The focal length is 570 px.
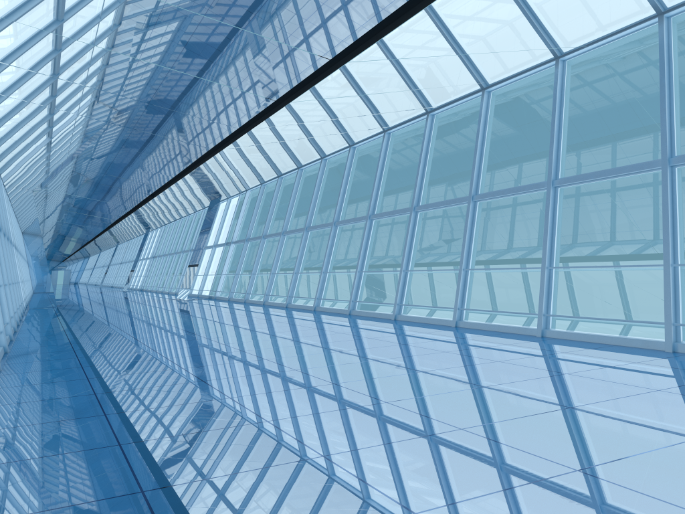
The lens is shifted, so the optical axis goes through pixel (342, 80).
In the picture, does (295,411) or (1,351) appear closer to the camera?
(295,411)

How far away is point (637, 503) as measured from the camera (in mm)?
2522

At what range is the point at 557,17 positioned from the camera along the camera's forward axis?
24.1 ft

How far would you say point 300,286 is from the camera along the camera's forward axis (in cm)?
3429

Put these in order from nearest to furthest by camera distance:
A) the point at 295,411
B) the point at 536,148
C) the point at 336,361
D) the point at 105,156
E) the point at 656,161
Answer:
1. the point at 295,411
2. the point at 336,361
3. the point at 656,161
4. the point at 105,156
5. the point at 536,148

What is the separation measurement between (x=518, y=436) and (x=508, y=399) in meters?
1.04

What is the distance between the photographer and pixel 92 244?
4878 cm

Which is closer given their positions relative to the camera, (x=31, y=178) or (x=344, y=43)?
(x=344, y=43)

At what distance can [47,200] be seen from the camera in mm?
23881

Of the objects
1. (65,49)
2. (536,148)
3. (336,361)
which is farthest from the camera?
(536,148)

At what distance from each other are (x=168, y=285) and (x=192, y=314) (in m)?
40.3

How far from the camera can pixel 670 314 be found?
6615 mm

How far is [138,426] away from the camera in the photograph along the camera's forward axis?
13.5 ft

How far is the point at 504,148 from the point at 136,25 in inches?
1866

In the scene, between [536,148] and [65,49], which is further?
[536,148]

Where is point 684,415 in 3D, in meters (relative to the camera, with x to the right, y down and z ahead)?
(2.34, 2.29, 3.87)

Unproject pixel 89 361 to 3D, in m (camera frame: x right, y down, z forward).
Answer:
(-3.30, 3.66, 7.38)

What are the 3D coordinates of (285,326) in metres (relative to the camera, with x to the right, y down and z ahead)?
(-1.11, 4.78, 11.02)

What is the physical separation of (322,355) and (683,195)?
192 ft

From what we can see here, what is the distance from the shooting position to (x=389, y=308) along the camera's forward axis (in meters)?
37.6

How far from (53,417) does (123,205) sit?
62.0ft

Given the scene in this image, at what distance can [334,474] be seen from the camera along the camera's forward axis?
3007 mm

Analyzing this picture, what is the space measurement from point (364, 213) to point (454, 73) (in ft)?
102
